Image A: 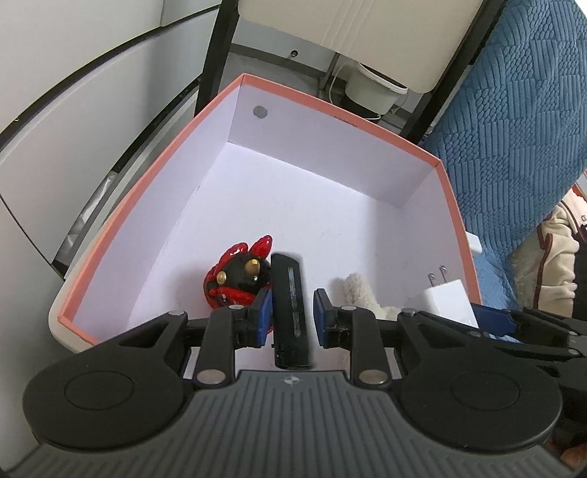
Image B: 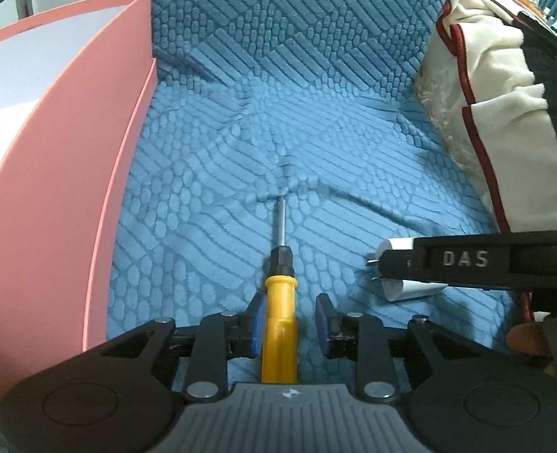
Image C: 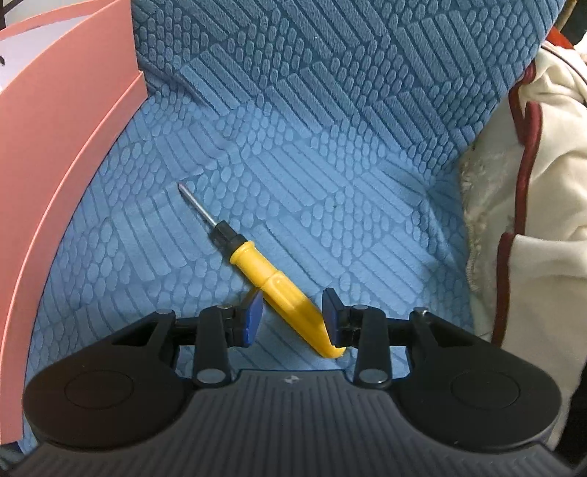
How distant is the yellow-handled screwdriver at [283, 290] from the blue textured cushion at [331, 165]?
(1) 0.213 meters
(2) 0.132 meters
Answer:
(2)
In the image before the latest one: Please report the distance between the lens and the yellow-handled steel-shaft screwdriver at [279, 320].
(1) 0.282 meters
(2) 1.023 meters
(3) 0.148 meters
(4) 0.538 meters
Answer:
(3)
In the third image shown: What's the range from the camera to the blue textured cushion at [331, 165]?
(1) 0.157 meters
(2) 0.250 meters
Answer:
(2)
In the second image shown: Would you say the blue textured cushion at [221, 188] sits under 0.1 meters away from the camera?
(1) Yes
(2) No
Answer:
(2)
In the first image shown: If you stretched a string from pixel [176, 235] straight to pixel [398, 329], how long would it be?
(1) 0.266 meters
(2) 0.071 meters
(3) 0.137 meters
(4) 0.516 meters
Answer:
(1)
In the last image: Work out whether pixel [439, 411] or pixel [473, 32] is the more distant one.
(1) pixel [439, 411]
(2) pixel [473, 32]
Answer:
(2)
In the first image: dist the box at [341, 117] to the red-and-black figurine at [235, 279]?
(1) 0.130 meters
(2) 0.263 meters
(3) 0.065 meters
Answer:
(2)
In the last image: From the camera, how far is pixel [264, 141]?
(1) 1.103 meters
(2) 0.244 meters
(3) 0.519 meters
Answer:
(2)
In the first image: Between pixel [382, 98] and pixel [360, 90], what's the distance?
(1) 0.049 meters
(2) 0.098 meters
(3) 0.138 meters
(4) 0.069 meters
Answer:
(3)
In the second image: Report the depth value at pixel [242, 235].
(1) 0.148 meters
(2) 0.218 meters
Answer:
(2)
